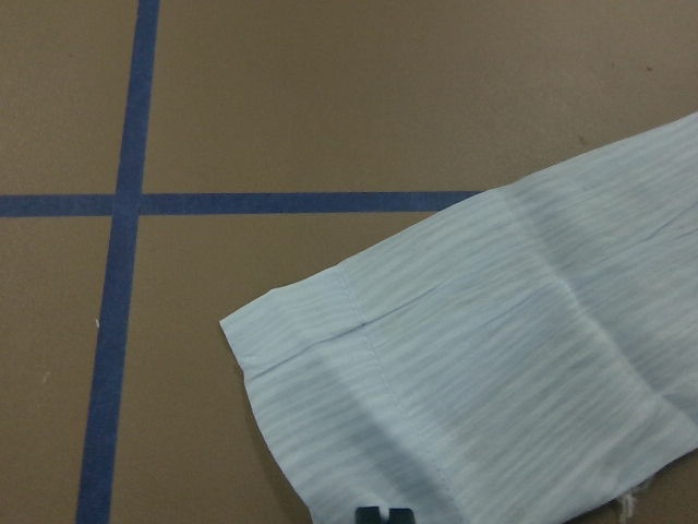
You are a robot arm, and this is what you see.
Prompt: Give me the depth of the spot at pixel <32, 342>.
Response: Depth: 17.4 centimetres.

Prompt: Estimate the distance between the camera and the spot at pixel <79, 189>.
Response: The spot at pixel <79, 189> sits about 20.0 centimetres away.

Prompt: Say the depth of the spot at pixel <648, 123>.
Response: 25.1 centimetres from the camera.

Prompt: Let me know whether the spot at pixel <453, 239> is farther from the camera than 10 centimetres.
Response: Yep.

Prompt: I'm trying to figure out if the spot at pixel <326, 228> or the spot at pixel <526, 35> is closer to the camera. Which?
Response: The spot at pixel <326, 228>, by the look of it.

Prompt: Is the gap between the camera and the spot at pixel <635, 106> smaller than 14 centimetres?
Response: Nope.

